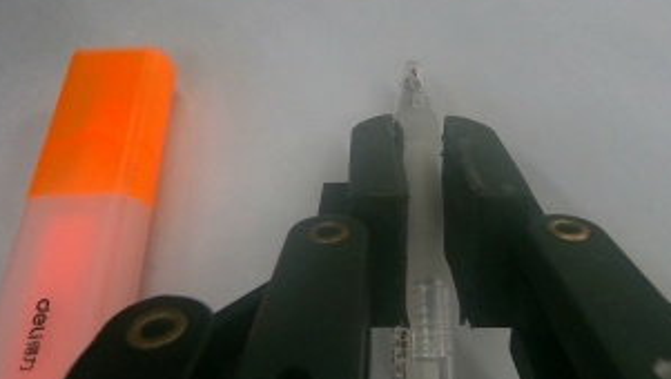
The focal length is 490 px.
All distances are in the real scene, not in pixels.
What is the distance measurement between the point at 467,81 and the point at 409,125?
0.040m

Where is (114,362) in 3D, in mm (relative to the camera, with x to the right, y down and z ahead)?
(-24, 19, 57)

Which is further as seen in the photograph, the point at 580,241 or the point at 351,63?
the point at 351,63

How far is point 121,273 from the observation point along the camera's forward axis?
103 mm

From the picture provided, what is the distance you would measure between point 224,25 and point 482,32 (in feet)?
0.249

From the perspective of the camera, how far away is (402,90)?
0.342 feet

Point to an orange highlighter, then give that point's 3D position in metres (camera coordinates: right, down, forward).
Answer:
[96, 197], at (-0.049, 0.001, 0.105)

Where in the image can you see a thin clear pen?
(411, 90)

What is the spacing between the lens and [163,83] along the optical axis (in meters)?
0.122

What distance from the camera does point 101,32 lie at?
5.78 inches

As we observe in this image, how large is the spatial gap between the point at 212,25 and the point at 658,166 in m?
0.128

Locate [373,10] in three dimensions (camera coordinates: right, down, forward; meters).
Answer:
(0.012, -0.054, 0.142)

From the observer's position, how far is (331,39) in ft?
0.455

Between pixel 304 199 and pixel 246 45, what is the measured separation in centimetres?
5.2

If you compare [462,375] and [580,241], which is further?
[462,375]

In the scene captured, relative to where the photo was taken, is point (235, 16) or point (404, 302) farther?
point (235, 16)

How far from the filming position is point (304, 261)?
6.9 cm

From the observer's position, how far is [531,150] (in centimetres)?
11.8

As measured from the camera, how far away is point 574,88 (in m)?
0.125
